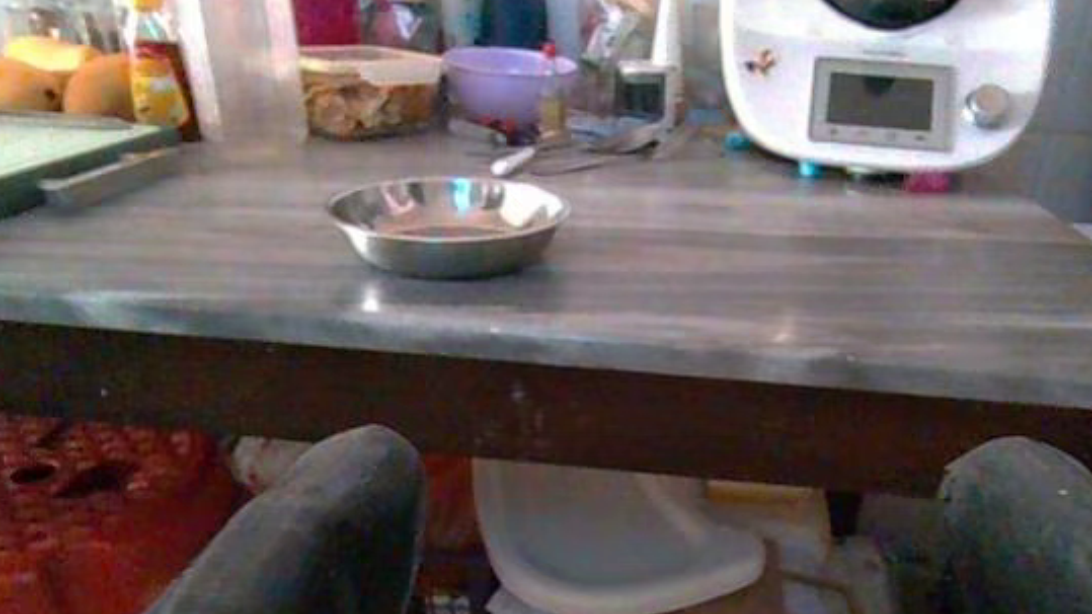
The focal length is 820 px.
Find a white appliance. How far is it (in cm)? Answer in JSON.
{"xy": [894, 51], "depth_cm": 72.7}
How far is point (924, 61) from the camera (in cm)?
72.2
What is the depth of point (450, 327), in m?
0.40
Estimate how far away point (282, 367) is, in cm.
44.1
